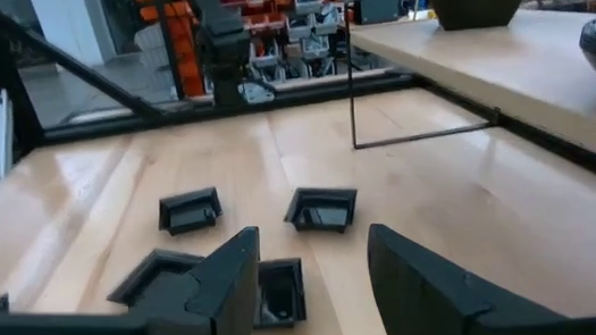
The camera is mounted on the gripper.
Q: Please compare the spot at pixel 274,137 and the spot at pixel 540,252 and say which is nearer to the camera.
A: I'd say the spot at pixel 540,252.
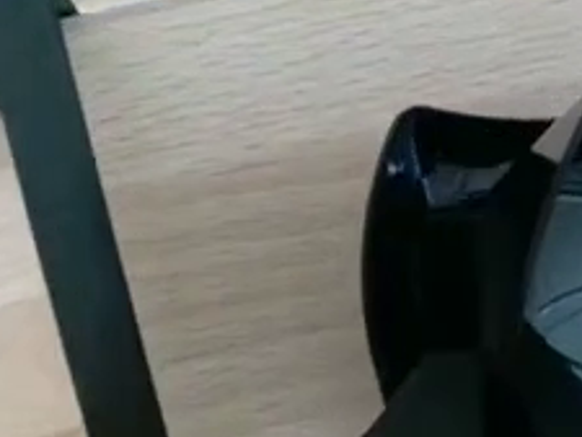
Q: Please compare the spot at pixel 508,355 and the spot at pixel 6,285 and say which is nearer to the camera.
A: I'd say the spot at pixel 508,355.
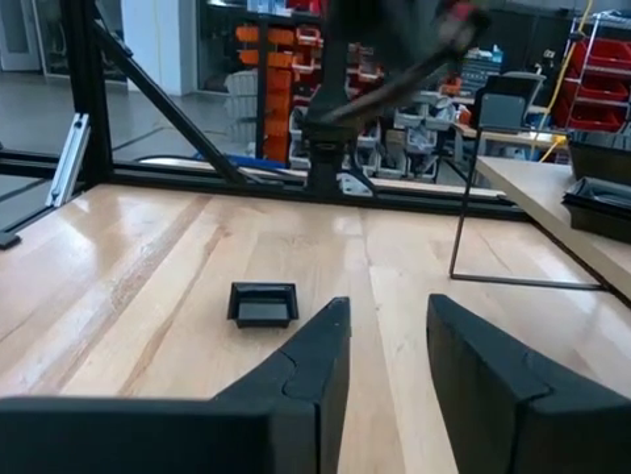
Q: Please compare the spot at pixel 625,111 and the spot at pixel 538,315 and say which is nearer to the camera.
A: I'd say the spot at pixel 538,315.
